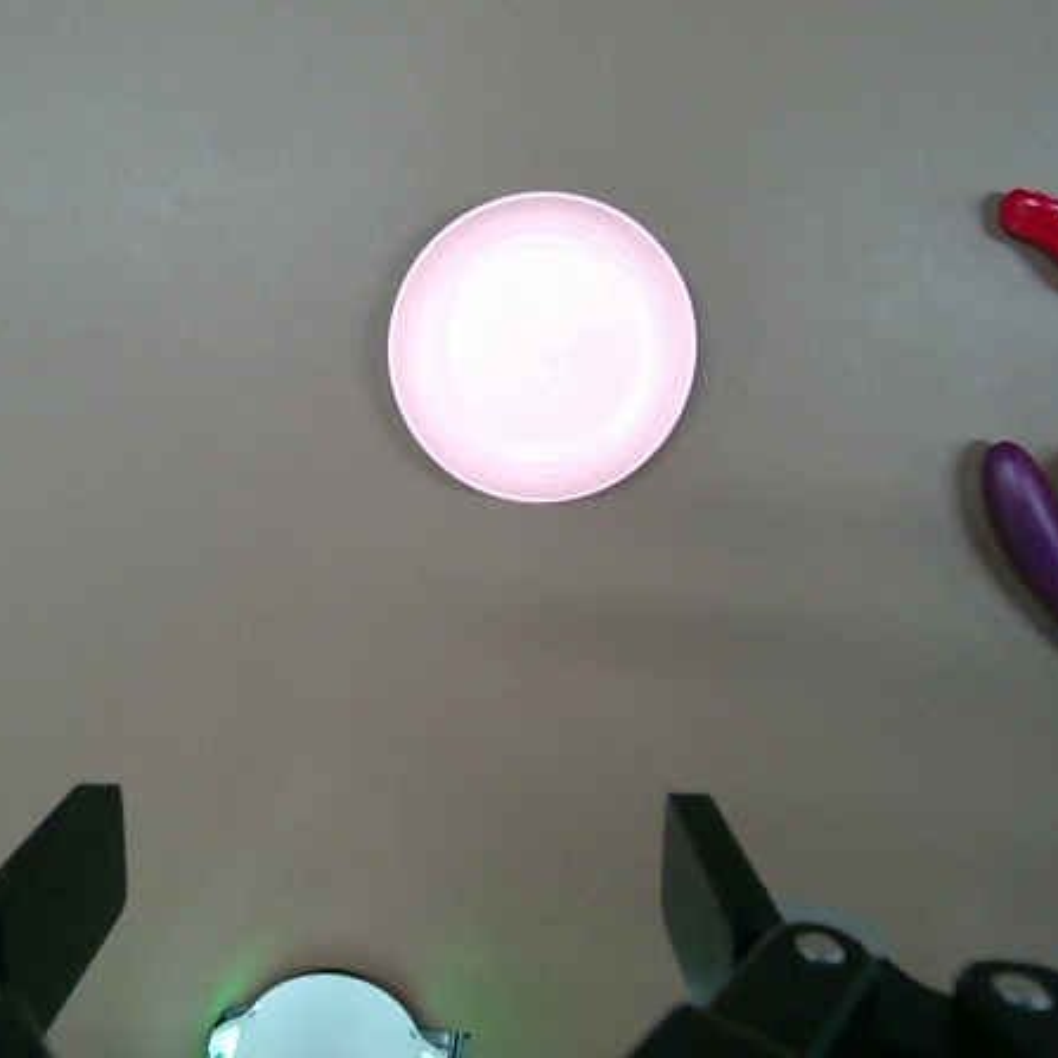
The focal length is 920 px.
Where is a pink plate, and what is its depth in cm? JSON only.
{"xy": [543, 342], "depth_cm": 60.7}
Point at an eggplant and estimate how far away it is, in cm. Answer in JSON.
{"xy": [1037, 536], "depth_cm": 59.7}
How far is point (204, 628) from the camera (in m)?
0.66
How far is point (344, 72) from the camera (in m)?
0.58
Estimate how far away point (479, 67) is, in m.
0.58
